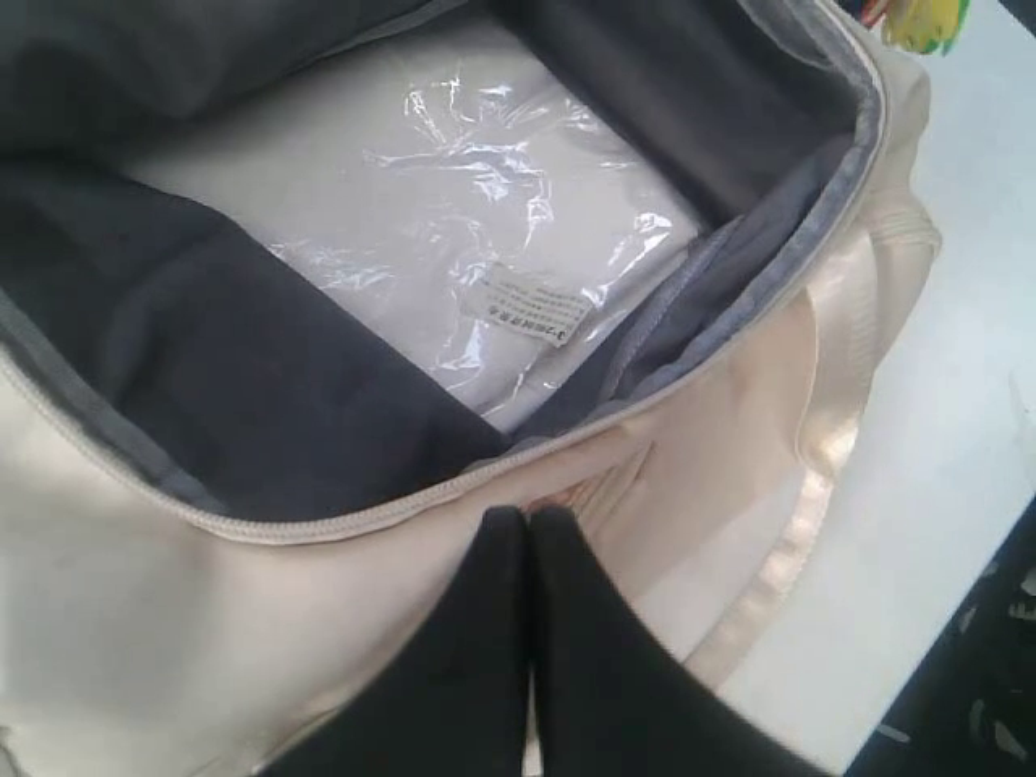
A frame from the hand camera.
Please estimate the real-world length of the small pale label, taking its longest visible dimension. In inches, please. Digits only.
1.8

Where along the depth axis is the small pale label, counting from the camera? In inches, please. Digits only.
13.0

